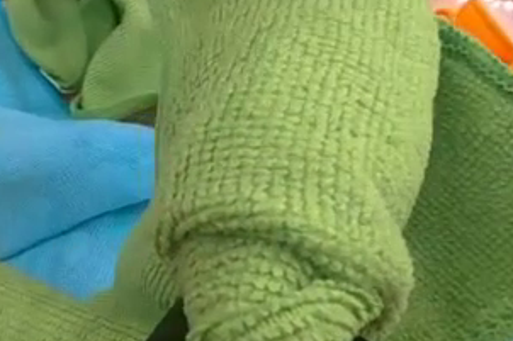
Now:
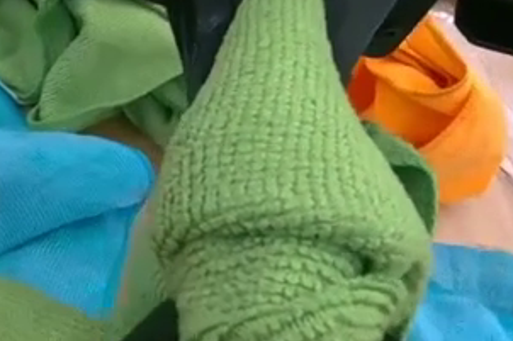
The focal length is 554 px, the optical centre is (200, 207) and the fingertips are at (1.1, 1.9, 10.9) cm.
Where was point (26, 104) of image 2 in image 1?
[68, 93]
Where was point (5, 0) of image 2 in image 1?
out of view
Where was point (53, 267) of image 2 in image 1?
[96, 253]
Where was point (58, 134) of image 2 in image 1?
[100, 122]
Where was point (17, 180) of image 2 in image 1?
[61, 167]
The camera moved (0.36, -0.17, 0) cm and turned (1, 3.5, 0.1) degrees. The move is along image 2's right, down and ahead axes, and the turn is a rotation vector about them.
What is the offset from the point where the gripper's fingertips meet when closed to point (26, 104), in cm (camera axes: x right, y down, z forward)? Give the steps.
Same point in image 1: (68, 93)
Lens distortion: small
Without the rotation = (68, 93) rotated by (-1, -3.5, -0.1) degrees = (32, 101)
Shift in x = 32 - 26 = 6 px, too small to triangulate
Estimated depth ≈ 32.1 cm
Right of the camera = (x - centre x) × depth / focal length = (26 - 200) × 32.1 / 554 = -10.1 cm
Down from the camera = (y - centre y) × depth / focal length = (104 - 207) × 32.1 / 554 = -6.0 cm
Offset = (right, down, depth) - fingertips = (-10.1, -6.0, 32.1) - (1.1, 1.9, 10.9) = (-11.2, -7.9, 21.2) cm
If I closed now, would that point be between the fingertips? no
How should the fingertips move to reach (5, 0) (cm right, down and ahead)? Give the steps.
Same point in image 1: out of view, so can't triangulate
Estimated depth ≈ 30.9 cm
Right of the camera ≈ -11.0 cm
Down from the camera ≈ -11.7 cm
Offset = (right, down, depth) - fingertips = (-11.0, -11.7, 30.9) - (1.1, 1.9, 10.9) = (-12.1, -13.6, 20.0) cm
If I closed now, would that point be between the fingertips? no
